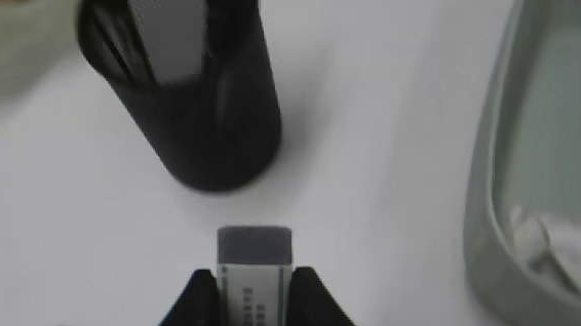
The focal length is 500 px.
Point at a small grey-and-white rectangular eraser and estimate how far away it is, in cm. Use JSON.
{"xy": [255, 254], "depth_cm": 10.1}
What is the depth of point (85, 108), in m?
0.34
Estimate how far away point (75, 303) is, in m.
0.28
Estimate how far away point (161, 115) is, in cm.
23.2
